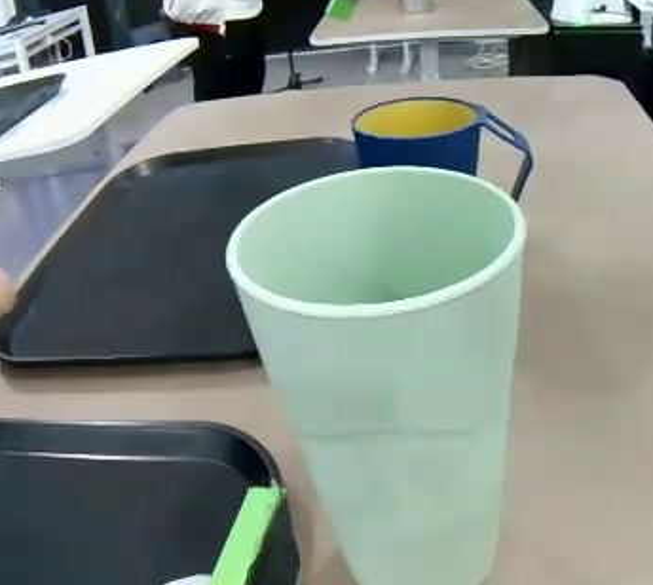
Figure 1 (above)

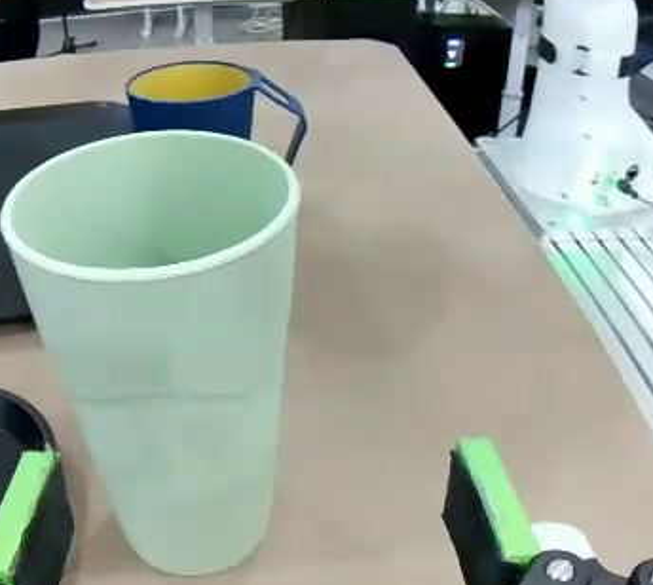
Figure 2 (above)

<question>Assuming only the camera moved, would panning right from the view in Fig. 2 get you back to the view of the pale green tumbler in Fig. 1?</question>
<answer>no</answer>
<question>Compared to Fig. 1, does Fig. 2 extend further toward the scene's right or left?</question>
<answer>right</answer>
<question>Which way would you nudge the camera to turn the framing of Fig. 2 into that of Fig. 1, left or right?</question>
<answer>left</answer>
